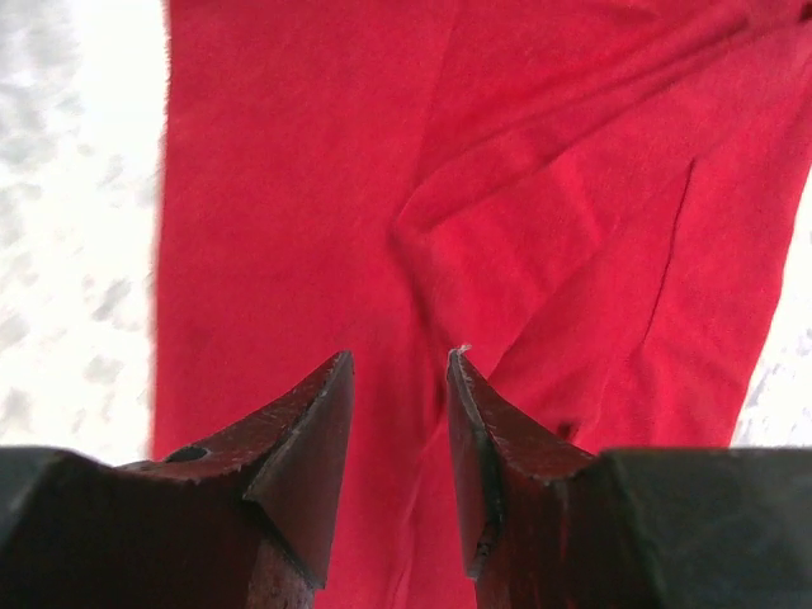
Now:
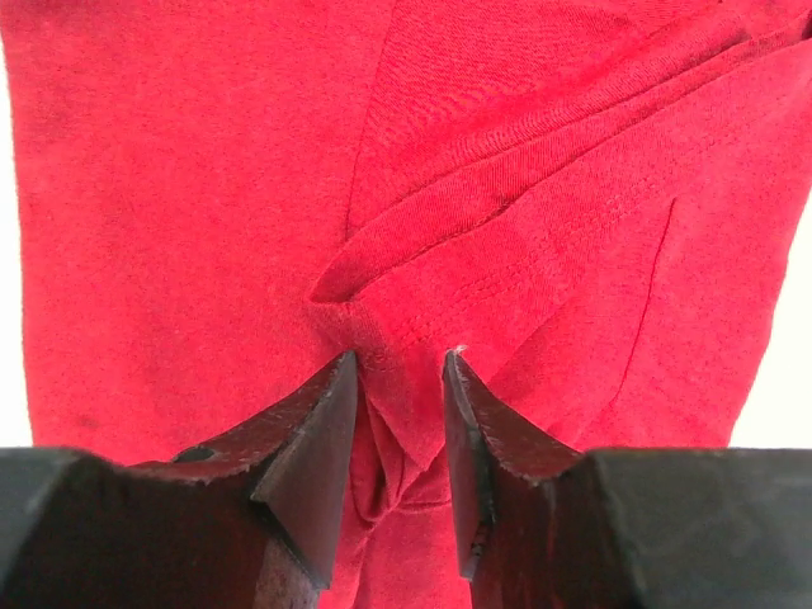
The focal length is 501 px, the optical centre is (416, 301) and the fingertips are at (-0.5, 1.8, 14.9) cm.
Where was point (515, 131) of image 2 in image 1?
[556, 100]
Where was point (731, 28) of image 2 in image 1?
[736, 15]
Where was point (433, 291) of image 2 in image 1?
[489, 231]
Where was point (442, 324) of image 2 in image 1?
[495, 260]
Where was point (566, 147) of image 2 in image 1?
[598, 113]
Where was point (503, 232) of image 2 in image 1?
[546, 183]
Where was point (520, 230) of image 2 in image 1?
[560, 182]
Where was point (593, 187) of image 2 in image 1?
[621, 147]
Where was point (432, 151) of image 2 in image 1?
[488, 116]
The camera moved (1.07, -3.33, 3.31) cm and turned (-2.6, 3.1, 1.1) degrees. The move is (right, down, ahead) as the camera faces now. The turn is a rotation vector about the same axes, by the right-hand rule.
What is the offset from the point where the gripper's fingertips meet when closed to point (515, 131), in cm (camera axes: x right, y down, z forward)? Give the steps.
In image 1: (556, 100)
Lens distortion: small
Corrected for the turn = (556, 100) rotated by (2.6, -3.1, -1.1) degrees = (526, 74)
Parallax in y = 74 − 131 = -57 px
Pixels from centre = 74 − 301 = -227 px
Depth = (focal length × move down − pixels from centre × move ahead) ÷ parallax = (501 × (-3.33) − (-227) × 3.31) ÷ (-57) = (-1668.33 − (-751.37)) ÷ (-57) = -916.96 ÷ (-57) = 16.1 cm
Right of the camera = (x − centre x) × depth ÷ focal length = (515 − 416) × 16.1 ÷ 501 = 3.2 cm
Down from the camera = (y − centre y) × depth ÷ focal length = (131 − 301) × 16.1 ÷ 501 = -5.5 cm
From the fingertips = (right, down, depth) − fingertips = (3.2, -5.5, 16.1) − (-0.5, 1.8, 14.9) = (3.7, -7.3, 1.2) cm
If I closed now, would that point be between the fingertips? no
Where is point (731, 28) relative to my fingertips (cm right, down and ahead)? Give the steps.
In image 1: (736, 15)
Lens distortion: small
Corrected for the turn = (736, 15) rotated by (2.6, -3.1, -1.1) degrees = (701, -12)
Parallax in y = -12 − 28 = -40 px
Pixels from centre = -12 − 301 = -313 px
Depth = (focal length × move down − pixels from centre × move ahead) ÷ parallax = (501 × (-3.33) − (-313) × 3.31) ÷ (-40) = (-1668.33 − (-1036.03)) ÷ (-40) = -632.3 ÷ (-40) = 15.8 cm
Right of the camera ≈ 10.1 cm
Down from the camera ≈ -8.8 cm
From the fingertips = (right, down, depth) − fingertips = (10.1, -8.8, 15.8) − (-0.5, 1.8, 14.9) = (10.6, -10.6, 0.9) cm
If I closed now, would that point be between the fingertips? no
